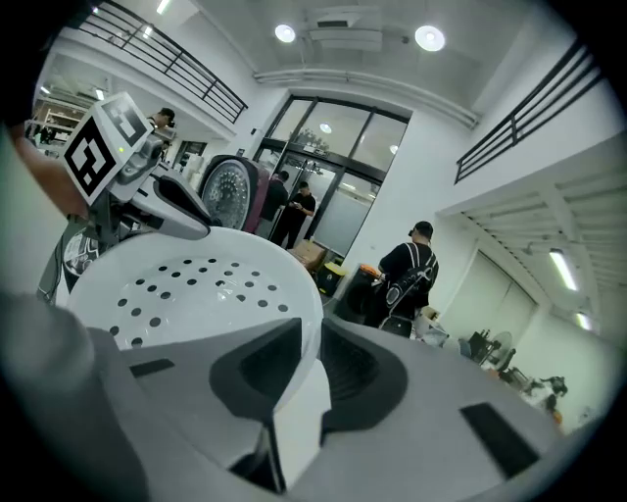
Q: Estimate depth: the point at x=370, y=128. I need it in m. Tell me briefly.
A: It's roughly 2.82 meters from the lens.
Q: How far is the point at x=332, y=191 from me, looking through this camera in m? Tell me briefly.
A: Roughly 3.16 meters from the viewpoint.
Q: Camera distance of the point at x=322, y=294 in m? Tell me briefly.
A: About 2.62 meters.
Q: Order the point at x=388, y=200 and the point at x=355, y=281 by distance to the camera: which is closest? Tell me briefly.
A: the point at x=355, y=281
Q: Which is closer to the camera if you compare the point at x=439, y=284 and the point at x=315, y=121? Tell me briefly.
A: The point at x=439, y=284, it seems.
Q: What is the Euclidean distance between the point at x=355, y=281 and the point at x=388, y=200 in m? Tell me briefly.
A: My estimate is 1.73 meters.
